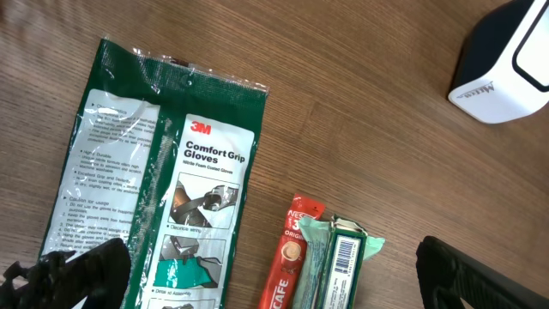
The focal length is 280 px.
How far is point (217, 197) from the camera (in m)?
0.224
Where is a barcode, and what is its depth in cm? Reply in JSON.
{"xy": [346, 245], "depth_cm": 20.1}
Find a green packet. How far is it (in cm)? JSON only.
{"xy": [165, 137], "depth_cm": 21.2}
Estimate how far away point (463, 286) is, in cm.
7.0
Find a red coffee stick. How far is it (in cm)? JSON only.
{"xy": [305, 207], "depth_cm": 25.5}
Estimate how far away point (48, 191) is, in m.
0.198
